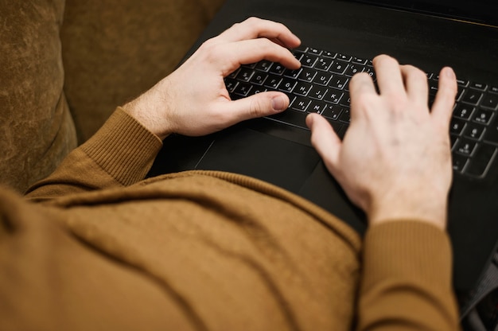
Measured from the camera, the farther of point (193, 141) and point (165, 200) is point (193, 141).
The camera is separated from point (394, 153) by 82.7 centimetres.
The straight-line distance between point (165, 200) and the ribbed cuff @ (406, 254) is 24.3 centimetres.
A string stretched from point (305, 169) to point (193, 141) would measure 16.9 centimetres.
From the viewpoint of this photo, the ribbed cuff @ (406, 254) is 76.8 centimetres away.
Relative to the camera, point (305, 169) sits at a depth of 91.1 centimetres.
